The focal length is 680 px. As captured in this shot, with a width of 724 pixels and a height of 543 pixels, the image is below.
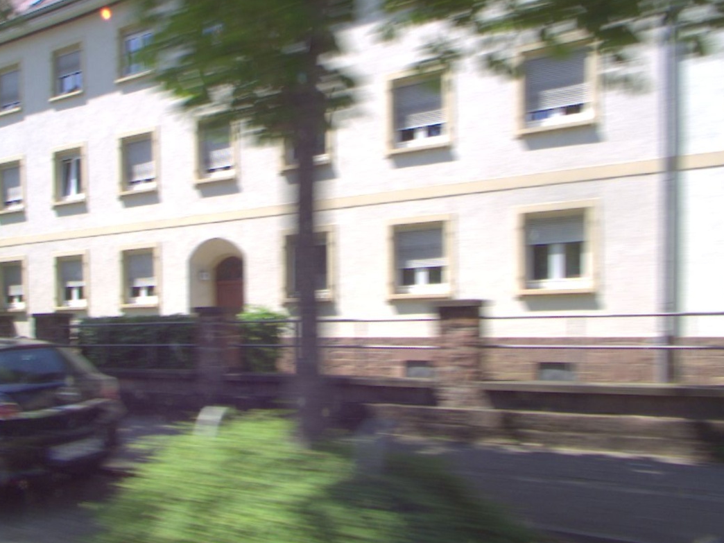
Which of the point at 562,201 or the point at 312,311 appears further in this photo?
the point at 562,201

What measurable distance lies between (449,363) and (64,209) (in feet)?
50.4

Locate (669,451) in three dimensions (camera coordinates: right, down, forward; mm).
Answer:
(3018, 1731, 7031)

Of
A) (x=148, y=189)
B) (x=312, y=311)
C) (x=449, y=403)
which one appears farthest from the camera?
(x=148, y=189)

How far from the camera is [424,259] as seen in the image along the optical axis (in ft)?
48.9

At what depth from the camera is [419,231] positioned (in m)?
15.0

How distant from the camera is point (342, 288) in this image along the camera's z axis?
50.9 feet

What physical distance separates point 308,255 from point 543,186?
10101 millimetres

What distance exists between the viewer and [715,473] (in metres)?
6.39

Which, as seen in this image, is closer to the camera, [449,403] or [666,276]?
[449,403]

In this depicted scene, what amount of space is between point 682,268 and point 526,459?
7.23 metres

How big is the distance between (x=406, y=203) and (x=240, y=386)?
6812 millimetres

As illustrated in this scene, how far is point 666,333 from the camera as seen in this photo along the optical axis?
41.4 ft

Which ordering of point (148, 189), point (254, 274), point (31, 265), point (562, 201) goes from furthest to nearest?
1. point (31, 265)
2. point (148, 189)
3. point (254, 274)
4. point (562, 201)

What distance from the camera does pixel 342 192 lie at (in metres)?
15.6

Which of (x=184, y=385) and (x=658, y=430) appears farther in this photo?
(x=184, y=385)

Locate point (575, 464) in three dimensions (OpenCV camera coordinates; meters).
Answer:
(2.01, 1.78, 6.65)

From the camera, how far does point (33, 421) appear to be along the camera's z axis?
5238mm

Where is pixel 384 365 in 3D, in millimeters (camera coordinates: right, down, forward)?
(473, 1981, 14923)

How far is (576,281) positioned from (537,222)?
4.39ft

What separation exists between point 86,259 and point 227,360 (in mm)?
11234

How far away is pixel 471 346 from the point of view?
26.4ft

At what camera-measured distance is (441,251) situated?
14756 millimetres
